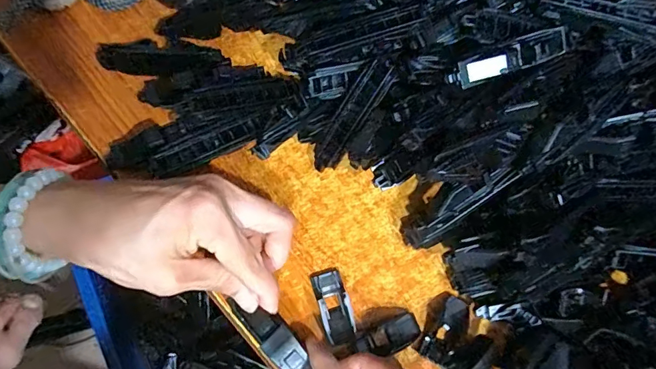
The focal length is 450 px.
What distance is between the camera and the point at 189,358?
1.911ft

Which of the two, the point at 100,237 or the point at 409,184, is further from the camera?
the point at 409,184

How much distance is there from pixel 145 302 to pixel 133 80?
39.3 centimetres

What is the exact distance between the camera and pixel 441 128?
26.0 centimetres

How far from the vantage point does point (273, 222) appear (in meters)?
0.248

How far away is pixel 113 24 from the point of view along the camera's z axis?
304 mm

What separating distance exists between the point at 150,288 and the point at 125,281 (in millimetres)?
12

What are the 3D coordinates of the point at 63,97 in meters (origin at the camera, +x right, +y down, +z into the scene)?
(-0.171, -0.056, 0.290)

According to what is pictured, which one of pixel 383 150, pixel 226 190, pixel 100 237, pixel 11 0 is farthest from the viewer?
pixel 11 0

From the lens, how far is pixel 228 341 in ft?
1.951

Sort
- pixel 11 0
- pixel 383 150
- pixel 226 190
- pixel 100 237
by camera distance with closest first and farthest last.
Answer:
pixel 100 237, pixel 226 190, pixel 383 150, pixel 11 0

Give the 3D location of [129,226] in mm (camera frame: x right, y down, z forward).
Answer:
(-94, 20, 212)

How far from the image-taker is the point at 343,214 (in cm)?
28.9

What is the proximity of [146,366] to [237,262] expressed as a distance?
43.0 cm

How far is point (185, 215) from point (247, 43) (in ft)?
0.489

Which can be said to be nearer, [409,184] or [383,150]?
[383,150]

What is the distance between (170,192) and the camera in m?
0.221

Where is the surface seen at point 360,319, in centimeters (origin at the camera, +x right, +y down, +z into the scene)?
(2.0, 8.2, 27.4)

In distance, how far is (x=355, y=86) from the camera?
0.277 meters

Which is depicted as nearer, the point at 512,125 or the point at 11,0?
the point at 512,125

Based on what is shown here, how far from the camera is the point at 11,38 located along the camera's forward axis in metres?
0.291

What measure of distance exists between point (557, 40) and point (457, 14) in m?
0.060

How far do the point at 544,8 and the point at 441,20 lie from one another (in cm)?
6.1
